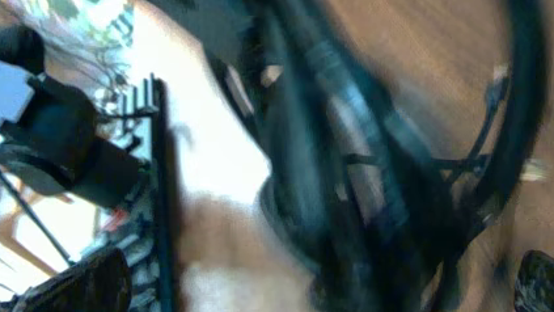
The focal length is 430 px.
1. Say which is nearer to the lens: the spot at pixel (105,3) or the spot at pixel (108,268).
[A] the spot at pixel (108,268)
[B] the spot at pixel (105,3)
[A]
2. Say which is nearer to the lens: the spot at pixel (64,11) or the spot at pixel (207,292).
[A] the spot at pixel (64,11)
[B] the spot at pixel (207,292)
[B]
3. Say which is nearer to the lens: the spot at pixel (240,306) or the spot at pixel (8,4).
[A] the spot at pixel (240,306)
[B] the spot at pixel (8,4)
[A]
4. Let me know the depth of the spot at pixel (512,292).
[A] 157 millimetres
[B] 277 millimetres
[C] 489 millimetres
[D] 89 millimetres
[D]
